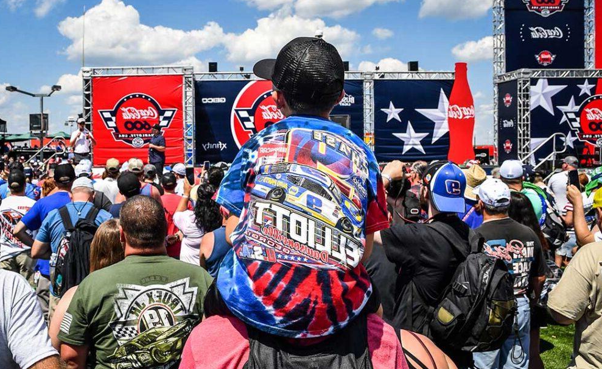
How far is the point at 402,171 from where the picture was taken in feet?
16.0

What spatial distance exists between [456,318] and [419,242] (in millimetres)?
484

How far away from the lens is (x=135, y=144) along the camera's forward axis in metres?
19.1

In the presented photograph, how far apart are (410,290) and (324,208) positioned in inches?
74.5

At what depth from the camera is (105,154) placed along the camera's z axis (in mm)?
19141

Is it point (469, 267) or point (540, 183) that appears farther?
point (540, 183)

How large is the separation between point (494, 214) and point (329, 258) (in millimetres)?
3219

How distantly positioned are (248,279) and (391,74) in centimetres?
1895

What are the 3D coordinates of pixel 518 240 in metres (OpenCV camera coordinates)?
(1.72, 0.44, 4.47)

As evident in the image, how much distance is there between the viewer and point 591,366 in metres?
3.07

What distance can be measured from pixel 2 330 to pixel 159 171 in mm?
14754

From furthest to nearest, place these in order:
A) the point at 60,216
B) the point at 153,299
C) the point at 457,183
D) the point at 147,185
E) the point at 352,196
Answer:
the point at 147,185 > the point at 60,216 > the point at 457,183 > the point at 153,299 > the point at 352,196

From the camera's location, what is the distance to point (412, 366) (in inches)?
76.6

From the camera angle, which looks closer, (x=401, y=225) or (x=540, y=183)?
(x=401, y=225)

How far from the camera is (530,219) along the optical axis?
203 inches

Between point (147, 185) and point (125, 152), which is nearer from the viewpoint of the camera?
point (147, 185)

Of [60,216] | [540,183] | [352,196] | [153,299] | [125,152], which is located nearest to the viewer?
[352,196]

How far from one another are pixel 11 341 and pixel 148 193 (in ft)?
17.3

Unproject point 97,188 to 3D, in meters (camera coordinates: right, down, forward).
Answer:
(-2.77, 0.05, 7.69)

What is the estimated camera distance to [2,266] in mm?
6578

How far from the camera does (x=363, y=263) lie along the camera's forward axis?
1851mm

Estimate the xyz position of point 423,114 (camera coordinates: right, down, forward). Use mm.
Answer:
(4352, -2468, 20159)

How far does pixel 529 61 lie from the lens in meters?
22.3
